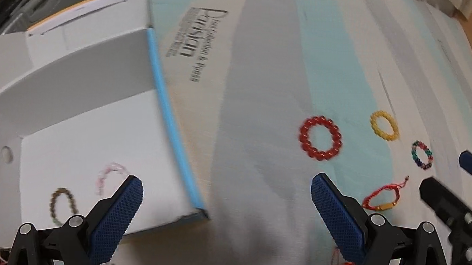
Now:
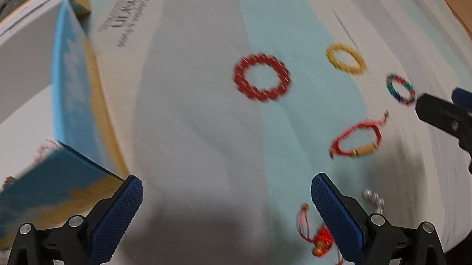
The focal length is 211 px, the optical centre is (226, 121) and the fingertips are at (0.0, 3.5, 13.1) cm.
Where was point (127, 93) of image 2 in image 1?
[206, 135]
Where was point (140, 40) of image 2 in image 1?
[213, 78]
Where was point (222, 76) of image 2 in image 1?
[289, 133]
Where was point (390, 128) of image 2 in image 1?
[408, 189]
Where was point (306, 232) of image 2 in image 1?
out of view
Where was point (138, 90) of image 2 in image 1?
[217, 135]
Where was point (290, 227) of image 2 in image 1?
[324, 260]
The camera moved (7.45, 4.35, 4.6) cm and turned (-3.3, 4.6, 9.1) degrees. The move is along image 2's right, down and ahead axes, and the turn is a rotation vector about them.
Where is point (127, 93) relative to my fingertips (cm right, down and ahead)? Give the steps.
Match in image 1: (206, 135)
Lens distortion: too large to triangulate
Depth ≈ 24.8 cm
Right of the camera ≈ -12.6 cm
Down from the camera ≈ -3.6 cm
Offset = (right, down, depth) - fingertips = (-12.6, -3.6, 24.8) - (0.0, 3.5, 13.1) = (-12.6, -7.1, 11.7) cm
If I closed now, would that point be between the fingertips? no
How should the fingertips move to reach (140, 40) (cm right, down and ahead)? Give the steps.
Match in image 1: (213, 78)
Lens distortion: too large to triangulate
Depth ≈ 29.5 cm
Right of the camera ≈ -13.6 cm
Down from the camera ≈ -12.7 cm
Offset = (right, down, depth) - fingertips = (-13.6, -12.7, 29.5) - (0.0, 3.5, 13.1) = (-13.6, -16.2, 16.4) cm
If I closed now, would that point be between the fingertips? no
